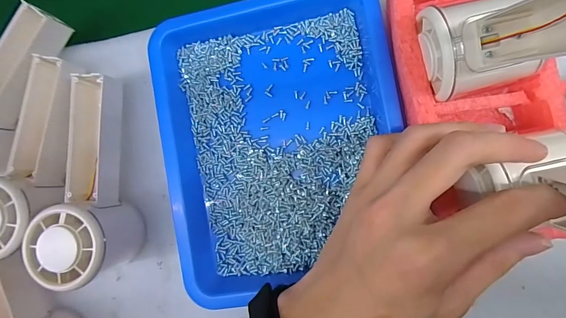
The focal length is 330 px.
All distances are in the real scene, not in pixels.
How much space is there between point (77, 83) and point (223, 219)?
15.1 centimetres

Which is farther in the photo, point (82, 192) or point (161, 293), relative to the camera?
point (161, 293)

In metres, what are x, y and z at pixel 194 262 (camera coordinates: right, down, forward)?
(-0.066, 0.077, 0.249)

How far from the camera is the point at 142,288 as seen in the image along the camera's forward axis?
11.15 inches

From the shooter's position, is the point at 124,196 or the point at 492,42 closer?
the point at 492,42

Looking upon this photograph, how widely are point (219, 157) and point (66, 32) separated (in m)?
0.16

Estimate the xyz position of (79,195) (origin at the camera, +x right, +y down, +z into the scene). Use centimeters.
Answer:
(-15.4, 2.7, 25.3)

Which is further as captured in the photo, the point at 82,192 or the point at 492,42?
the point at 82,192

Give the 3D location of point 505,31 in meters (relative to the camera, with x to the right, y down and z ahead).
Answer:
(0.119, -0.068, 0.168)

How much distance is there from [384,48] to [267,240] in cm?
16.5

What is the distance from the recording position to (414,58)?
0.20 meters

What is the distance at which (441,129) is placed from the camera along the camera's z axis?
0.17 metres

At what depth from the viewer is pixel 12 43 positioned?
9.61 inches

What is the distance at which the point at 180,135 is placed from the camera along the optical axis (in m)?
0.26

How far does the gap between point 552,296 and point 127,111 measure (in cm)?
35.0

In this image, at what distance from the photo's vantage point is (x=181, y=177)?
0.25 m

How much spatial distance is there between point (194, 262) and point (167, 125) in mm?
105

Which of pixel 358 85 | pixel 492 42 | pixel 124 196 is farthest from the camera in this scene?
pixel 124 196

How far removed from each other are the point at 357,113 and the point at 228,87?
10.5 centimetres

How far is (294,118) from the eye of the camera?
25.6 cm

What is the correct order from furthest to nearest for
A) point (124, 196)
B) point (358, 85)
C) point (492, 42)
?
1. point (124, 196)
2. point (358, 85)
3. point (492, 42)

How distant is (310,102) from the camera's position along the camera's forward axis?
253 millimetres

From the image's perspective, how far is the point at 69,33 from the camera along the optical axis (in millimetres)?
271
